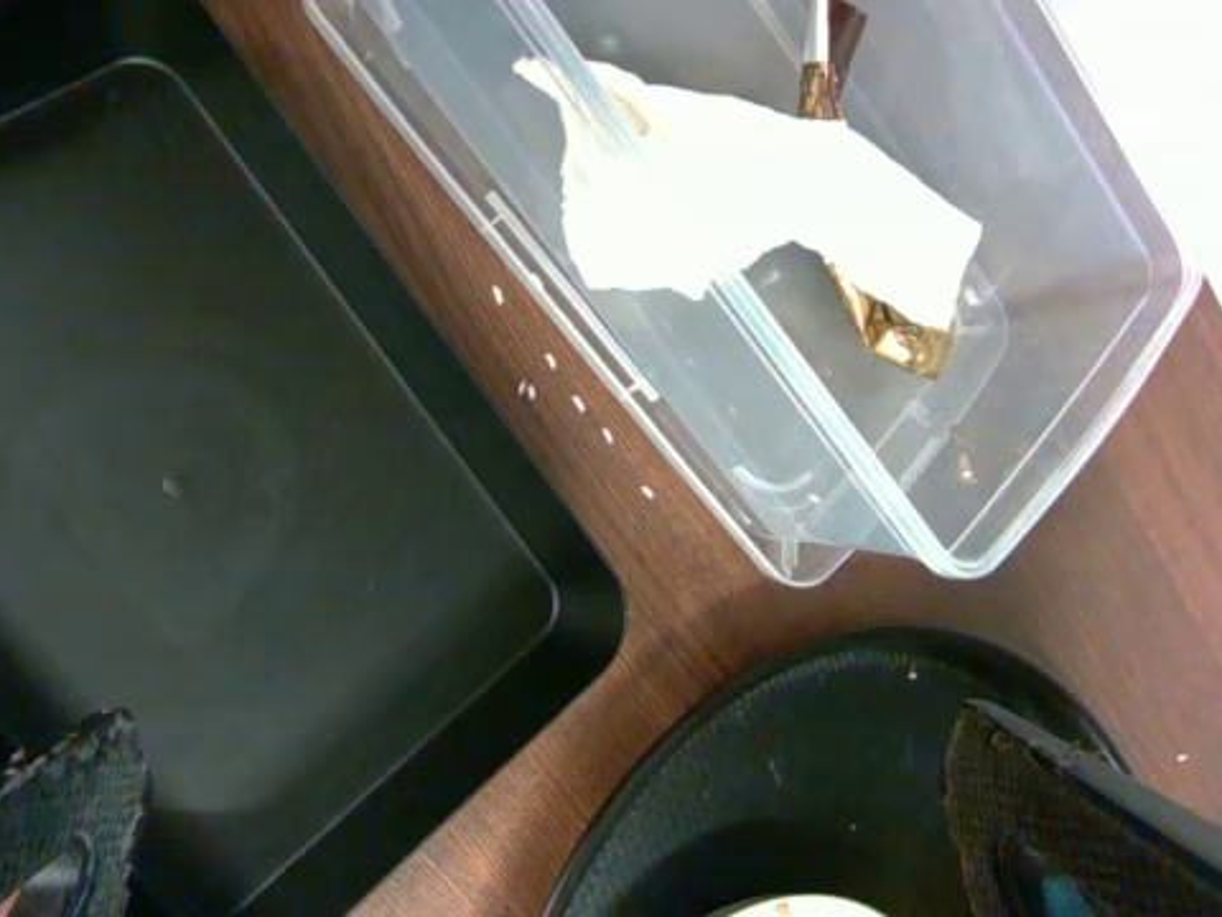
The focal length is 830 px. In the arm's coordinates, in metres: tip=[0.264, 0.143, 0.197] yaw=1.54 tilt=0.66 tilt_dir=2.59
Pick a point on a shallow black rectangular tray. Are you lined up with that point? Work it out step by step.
Shallow black rectangular tray: at (138, 482)
Where the gripper would land if lowered straight down: (331, 610)
Gap right in the picture ≈ -0.063 m
Gap up in the picture ≈ 0.043 m
Picture right, in the arm's axes = (cos(yaw), sin(yaw)) = (cos(1.54), sin(1.54)) = (0.031, 1.000)
Picture up, in the arm's axes = (-sin(yaw), cos(yaw)) = (-1.000, 0.031)
Move = gap right * picture right + gap up * picture up = -0.063 * (0.031, 1.000) + 0.043 * (-1.000, 0.031) = (-0.045, -0.062) m
Goal = tip + move = (0.264, 0.143) + (-0.045, -0.062) = (0.219, 0.081) m
Length of the move = sqrt((-0.045)^2 + (-0.062)^2) = 0.077 m
Lined up (within 0.02 m)? 0.077 >= 0.02, so no
